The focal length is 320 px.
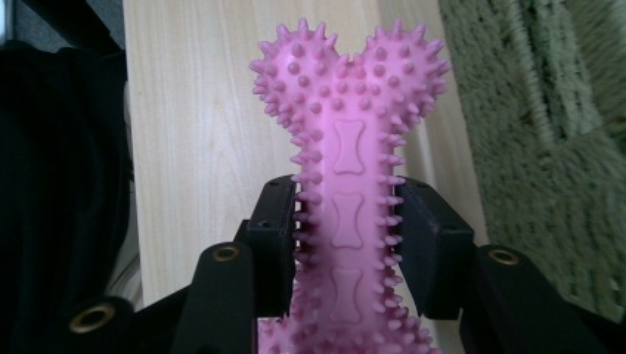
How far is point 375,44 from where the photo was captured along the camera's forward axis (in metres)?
0.080

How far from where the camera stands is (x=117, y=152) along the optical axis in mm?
311

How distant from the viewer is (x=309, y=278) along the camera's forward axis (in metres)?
0.077

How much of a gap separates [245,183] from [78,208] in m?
0.177

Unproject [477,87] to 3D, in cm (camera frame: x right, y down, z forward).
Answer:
(10.0, -5.4, 19.4)

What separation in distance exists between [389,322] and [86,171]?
0.324 metres

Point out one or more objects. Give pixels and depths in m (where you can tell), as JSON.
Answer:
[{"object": "basket", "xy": [545, 111]}, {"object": "toy", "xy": [347, 183], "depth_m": 0.077}]

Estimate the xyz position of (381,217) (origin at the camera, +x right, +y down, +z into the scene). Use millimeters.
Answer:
(16, 10, 76)

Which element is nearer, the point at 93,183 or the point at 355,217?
the point at 355,217

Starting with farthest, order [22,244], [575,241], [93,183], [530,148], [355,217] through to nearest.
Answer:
[93,183] > [22,244] > [530,148] > [575,241] > [355,217]

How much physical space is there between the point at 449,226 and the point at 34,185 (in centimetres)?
33.3

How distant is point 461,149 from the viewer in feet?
0.703

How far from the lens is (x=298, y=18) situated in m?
0.242

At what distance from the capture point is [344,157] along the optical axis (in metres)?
0.077

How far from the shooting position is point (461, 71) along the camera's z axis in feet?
0.689

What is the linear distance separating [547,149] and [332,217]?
0.405ft

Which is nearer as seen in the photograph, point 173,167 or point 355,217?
point 355,217

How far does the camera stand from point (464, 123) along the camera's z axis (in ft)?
0.709
